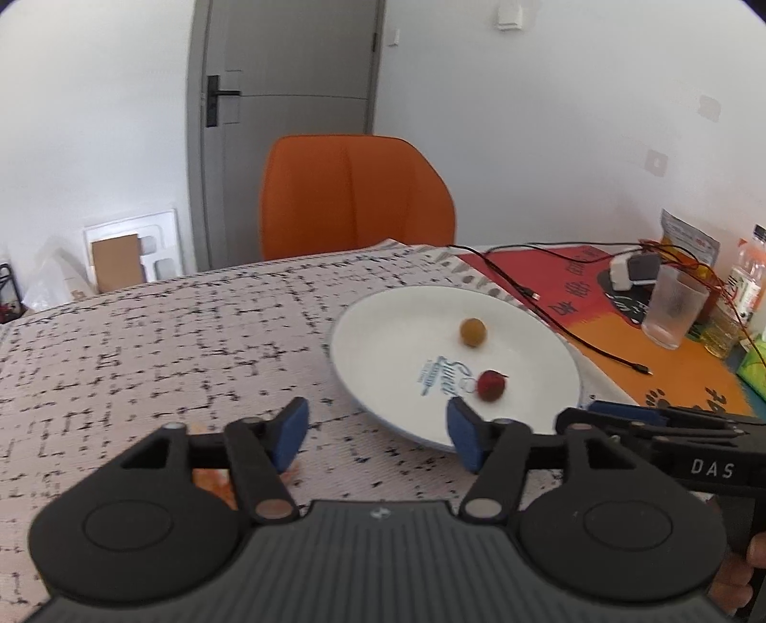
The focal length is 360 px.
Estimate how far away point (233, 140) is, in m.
1.326
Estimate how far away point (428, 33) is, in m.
1.077
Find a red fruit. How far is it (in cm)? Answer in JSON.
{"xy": [490, 386], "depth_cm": 26.9}
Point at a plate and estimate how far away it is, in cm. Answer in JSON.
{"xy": [400, 355], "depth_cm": 31.2}
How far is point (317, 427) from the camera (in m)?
0.244
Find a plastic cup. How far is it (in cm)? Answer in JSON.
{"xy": [679, 297], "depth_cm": 35.0}
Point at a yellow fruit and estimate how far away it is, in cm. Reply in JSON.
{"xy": [472, 329], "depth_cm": 32.8}
